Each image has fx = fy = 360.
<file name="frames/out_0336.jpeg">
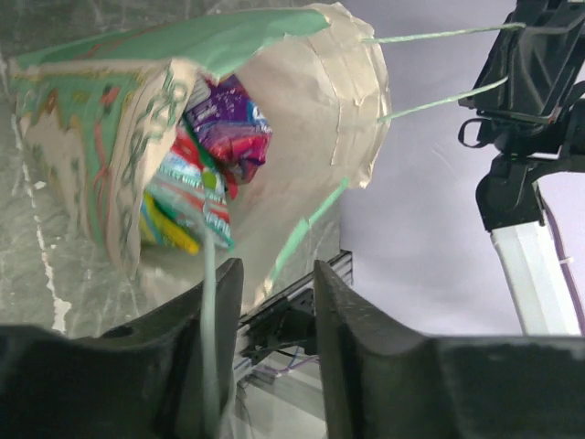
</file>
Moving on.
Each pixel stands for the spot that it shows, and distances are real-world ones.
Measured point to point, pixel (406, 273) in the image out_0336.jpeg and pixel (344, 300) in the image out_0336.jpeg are 0.783 m apart.
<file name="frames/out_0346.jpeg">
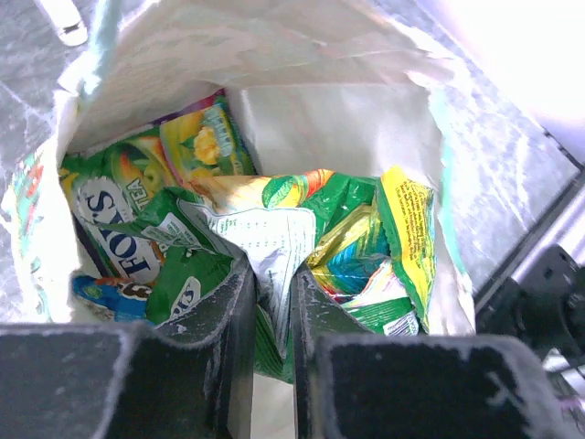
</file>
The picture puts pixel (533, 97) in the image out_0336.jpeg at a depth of 0.309 m.
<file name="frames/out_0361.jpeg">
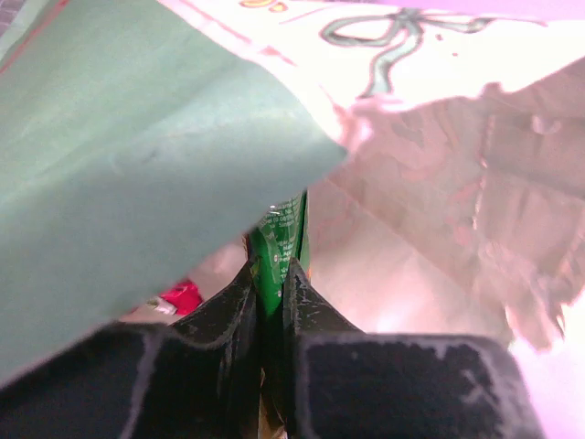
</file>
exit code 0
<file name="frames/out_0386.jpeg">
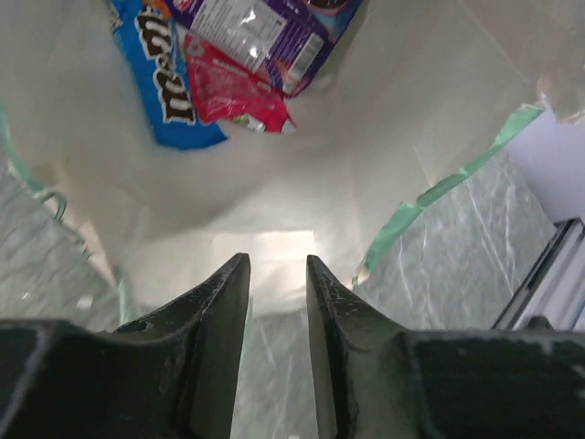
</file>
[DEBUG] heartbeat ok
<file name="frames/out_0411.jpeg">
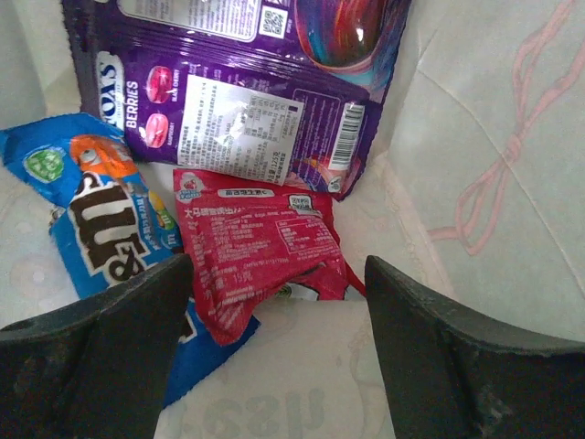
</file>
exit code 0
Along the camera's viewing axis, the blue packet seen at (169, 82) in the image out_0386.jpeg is 0.262 m out.
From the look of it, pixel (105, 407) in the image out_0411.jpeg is 0.083 m from the camera.
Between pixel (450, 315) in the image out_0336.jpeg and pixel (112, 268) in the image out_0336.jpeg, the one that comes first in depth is pixel (112, 268) in the image out_0336.jpeg.
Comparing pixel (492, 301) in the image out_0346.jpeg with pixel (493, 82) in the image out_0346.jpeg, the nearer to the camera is pixel (492, 301) in the image out_0346.jpeg.
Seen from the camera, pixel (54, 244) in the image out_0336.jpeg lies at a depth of 0.345 m.
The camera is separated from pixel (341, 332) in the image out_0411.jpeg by 0.187 m.
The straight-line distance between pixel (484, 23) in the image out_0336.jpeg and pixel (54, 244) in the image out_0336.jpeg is 0.741 m.
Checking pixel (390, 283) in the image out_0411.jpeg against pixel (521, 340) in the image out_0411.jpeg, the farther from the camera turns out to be pixel (390, 283) in the image out_0411.jpeg.
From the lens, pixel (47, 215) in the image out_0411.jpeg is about 0.184 m away.
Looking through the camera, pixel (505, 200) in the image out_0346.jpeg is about 0.457 m away.
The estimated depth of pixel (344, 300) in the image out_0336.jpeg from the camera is 0.095 m.
